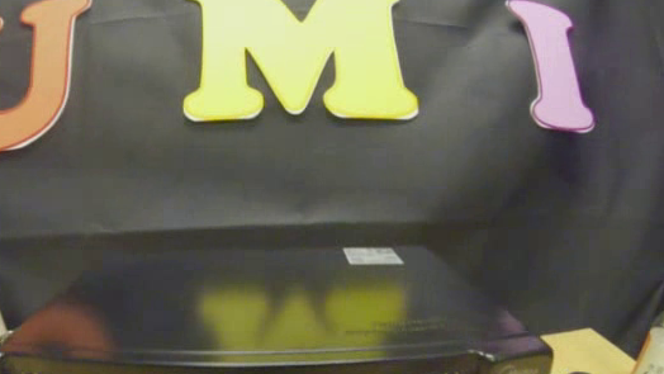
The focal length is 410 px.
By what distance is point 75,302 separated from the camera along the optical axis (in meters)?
0.225

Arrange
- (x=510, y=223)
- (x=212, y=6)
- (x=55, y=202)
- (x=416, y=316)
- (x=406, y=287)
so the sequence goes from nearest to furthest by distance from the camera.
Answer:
(x=416, y=316)
(x=406, y=287)
(x=55, y=202)
(x=212, y=6)
(x=510, y=223)

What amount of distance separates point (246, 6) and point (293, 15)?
0.242 feet

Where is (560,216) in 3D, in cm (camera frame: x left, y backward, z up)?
(-42.7, -67.0, -3.6)

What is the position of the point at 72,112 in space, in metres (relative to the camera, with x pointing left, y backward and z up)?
(0.371, -0.512, 0.149)

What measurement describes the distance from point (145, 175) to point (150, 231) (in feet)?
0.304

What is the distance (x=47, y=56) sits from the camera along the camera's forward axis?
49.9cm

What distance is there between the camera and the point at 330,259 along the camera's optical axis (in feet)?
1.157

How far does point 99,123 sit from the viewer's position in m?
0.523

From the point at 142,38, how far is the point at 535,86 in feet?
2.109

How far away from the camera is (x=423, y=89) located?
625 millimetres

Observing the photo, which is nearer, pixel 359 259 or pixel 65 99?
pixel 359 259

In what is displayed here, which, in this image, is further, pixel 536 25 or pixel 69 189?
pixel 536 25

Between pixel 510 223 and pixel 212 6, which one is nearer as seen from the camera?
pixel 212 6

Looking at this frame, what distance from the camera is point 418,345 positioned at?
0.617ft

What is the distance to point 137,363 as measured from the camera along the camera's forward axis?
0.154 meters

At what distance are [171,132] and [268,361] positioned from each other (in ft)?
1.535

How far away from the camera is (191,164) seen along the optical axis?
55.4 centimetres

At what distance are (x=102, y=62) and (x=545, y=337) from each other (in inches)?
33.55

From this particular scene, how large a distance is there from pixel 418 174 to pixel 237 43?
1.152 feet

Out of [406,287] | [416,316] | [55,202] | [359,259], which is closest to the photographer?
[416,316]

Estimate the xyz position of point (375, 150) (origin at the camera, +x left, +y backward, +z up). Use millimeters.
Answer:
(-66, -608, 64)

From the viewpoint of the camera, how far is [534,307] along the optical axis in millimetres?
671
